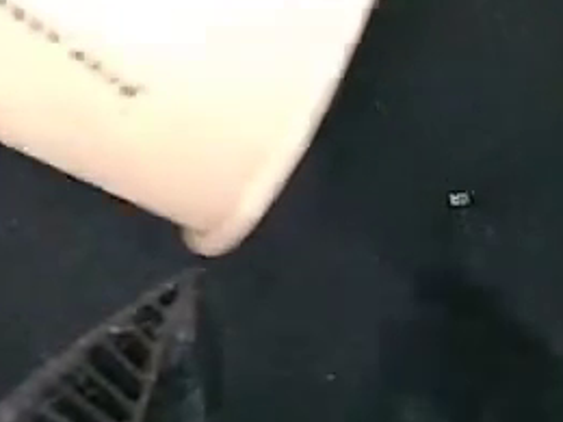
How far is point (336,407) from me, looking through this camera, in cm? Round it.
About 20 cm
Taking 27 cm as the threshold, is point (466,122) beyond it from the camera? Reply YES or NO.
NO
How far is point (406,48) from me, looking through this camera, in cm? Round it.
About 18 cm
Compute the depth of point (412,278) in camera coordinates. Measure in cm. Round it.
About 20 cm
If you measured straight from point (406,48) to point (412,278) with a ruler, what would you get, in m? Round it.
About 0.05 m
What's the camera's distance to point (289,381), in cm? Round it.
About 20 cm
